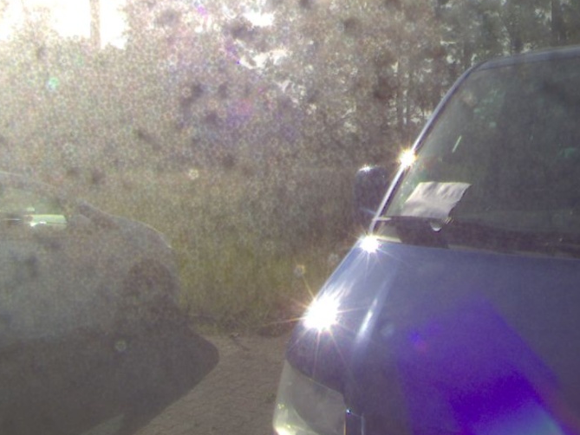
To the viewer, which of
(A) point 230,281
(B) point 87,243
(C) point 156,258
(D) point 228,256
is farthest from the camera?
(D) point 228,256

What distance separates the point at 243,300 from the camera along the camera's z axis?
7.77 metres

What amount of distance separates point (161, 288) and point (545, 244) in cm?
544

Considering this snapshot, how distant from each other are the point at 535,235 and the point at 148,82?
208 feet

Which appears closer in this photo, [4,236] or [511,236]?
[511,236]

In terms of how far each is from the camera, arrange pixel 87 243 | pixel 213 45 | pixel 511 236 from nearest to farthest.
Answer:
1. pixel 511 236
2. pixel 87 243
3. pixel 213 45

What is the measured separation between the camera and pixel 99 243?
22.3ft

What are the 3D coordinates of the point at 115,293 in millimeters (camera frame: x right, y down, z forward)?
(-1396, 573, 6894)

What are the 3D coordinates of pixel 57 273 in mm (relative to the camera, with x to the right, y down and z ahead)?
(-1726, 393, 6411)

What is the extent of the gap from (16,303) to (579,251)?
15.5ft

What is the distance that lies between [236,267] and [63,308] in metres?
2.44

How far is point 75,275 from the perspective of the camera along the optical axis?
6.56m

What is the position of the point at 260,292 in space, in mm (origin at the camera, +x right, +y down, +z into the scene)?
(-282, 675, 8097)

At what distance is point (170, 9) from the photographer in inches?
2397

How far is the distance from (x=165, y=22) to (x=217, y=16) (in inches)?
179

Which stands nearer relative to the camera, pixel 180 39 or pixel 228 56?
pixel 228 56

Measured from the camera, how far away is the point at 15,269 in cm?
607

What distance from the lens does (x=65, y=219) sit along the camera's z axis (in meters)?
6.72

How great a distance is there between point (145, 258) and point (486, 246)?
5.03 meters

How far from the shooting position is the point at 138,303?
23.4 ft

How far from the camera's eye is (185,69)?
63843 millimetres

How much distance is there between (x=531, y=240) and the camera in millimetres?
2409

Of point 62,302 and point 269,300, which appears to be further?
point 269,300
